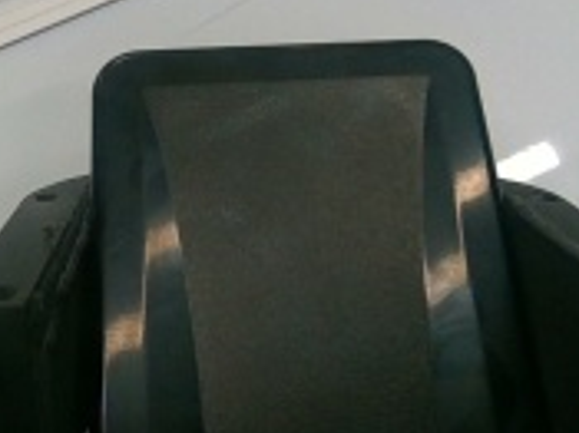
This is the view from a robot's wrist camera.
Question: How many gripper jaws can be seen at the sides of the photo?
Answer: Two gripper jaws can be seen, one on each side.

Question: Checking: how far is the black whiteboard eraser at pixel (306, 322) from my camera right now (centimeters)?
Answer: From where the picture was taken, the black whiteboard eraser at pixel (306, 322) is about 7.6cm away.

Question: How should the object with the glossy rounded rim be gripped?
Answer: Firmly, by its two long sides.

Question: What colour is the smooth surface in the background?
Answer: The smooth background surface is pale grey or white.

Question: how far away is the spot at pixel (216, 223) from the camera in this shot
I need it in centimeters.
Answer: The depth of the spot at pixel (216, 223) is 7.8cm.

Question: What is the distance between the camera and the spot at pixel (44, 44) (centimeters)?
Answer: Relative to the camera, the spot at pixel (44, 44) sits at a depth of 12.3cm.

